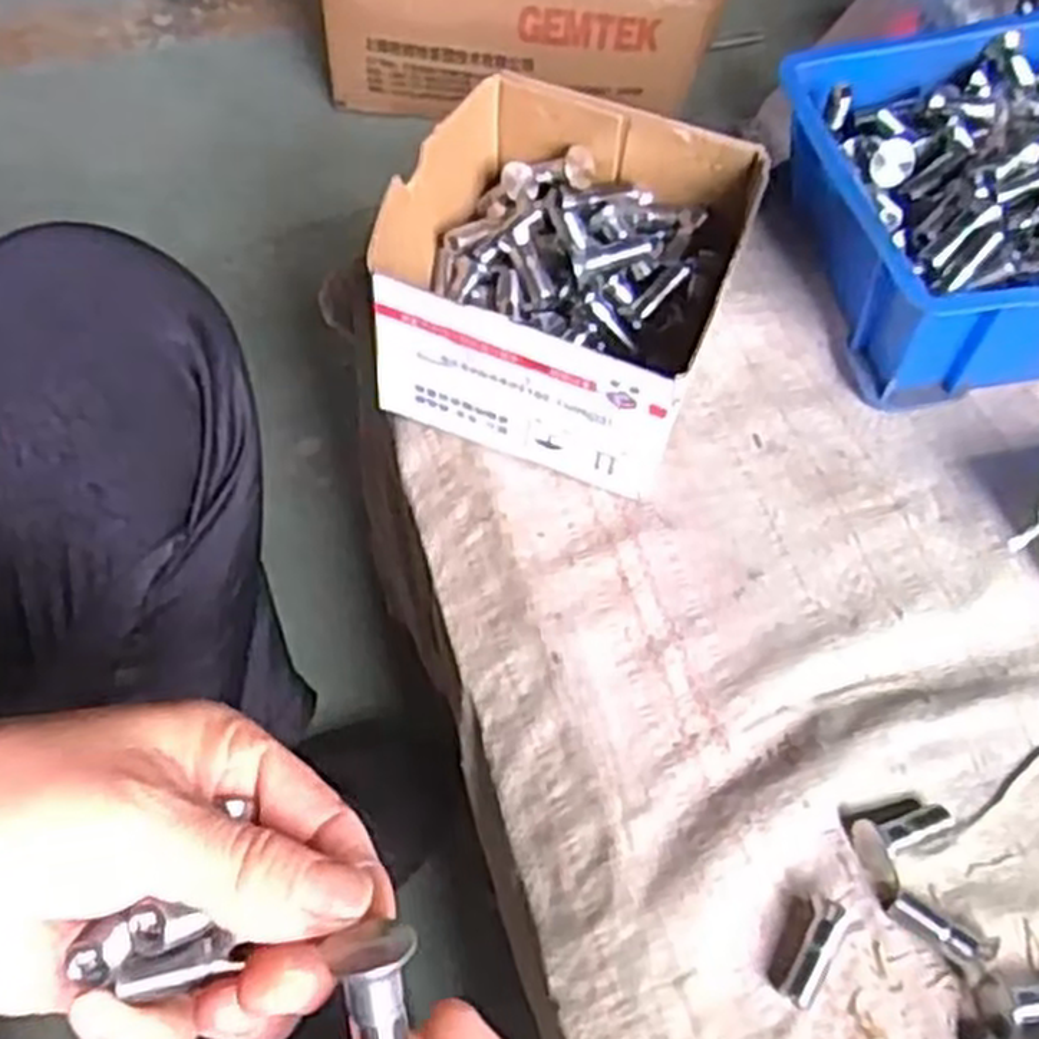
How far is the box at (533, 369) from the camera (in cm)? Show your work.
Endpoints: (610, 100), (485, 447)
Physical span: about 16.4 cm
Apparent span = sqrt((610 - 485)^2 + (447 - 100)^2) = 369 px
Focal length: about 1070 px
Depth = focal length * physical span / apparent span = 1070 * 16.4 / 369 = 47.6 cm
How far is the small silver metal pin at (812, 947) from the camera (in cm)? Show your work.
Endpoints: (833, 901), (793, 1004)
Physical span: about 3.7 cm
Apparent span = sqrt((833 - 793)^2 + (1004 - 901)^2) = 110 px
Depth = focal length * physical span / apparent span = 1070 * 3.7 / 110 = 36.0 cm
